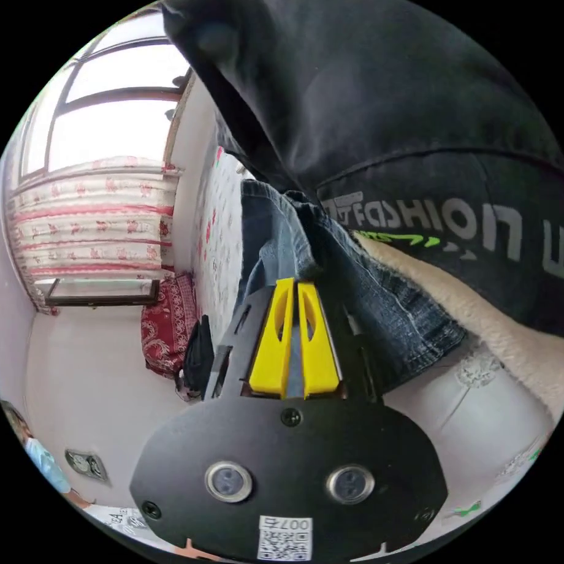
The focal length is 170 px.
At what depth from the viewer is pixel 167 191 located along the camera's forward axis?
4.283 feet

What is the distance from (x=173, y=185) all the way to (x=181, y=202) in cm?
22.2

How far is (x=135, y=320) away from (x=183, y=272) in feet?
3.48

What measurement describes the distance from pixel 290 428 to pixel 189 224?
2092 millimetres

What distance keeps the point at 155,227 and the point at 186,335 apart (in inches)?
46.59

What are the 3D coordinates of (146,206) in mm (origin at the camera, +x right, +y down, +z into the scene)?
(-1334, -748, 1285)

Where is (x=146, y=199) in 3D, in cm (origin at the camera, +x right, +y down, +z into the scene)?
(-130.8, -79.9, 124.0)

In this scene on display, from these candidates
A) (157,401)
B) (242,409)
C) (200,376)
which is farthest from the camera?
(157,401)

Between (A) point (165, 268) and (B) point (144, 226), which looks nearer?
(B) point (144, 226)

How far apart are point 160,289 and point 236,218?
6.089ft

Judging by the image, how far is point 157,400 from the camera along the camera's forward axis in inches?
55.17

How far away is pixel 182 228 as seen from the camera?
1.70 meters

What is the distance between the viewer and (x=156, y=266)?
179.0 centimetres

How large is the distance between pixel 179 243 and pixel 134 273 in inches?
28.41

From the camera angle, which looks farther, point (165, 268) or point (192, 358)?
point (165, 268)

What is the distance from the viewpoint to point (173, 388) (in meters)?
1.58

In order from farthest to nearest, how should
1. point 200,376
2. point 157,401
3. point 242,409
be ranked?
point 157,401, point 200,376, point 242,409

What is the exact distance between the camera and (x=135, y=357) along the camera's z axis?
1.62m

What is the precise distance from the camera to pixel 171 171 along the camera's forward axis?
1.19m

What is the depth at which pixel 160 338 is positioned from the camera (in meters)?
1.47

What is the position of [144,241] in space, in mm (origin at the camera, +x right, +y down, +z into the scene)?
(-1518, -450, 1524)

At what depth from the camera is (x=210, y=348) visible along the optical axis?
1004 millimetres

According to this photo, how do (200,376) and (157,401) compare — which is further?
(157,401)
